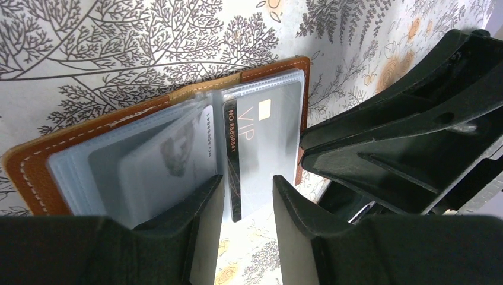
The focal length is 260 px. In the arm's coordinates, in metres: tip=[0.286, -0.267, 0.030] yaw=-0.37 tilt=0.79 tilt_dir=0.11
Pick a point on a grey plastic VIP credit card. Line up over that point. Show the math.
Grey plastic VIP credit card: pixel (261, 142)
Going straight down, the gripper lands at: (242, 173)
Gap right in the image ≈ 0.014 m
Gap up in the image ≈ 0.016 m
Image right, in the arm's axes = (cos(yaw), sin(yaw)) = (cos(-0.37), sin(-0.37)) = (0.932, -0.362)
Image up, in the arm's axes = (-sin(yaw), cos(yaw)) = (0.362, 0.932)
Move = gap right × image right + gap up × image up = 0.014 × (0.932, -0.362) + 0.016 × (0.362, 0.932) = (0.019, 0.010) m
Goal = tip + move = (0.286, -0.267) + (0.019, 0.010) = (0.305, -0.257) m
Length of the move = √(0.019² + 0.010²) = 0.021 m
Lined up before the move (within 0.02 m)? 0.021 ≥ 0.02, so no
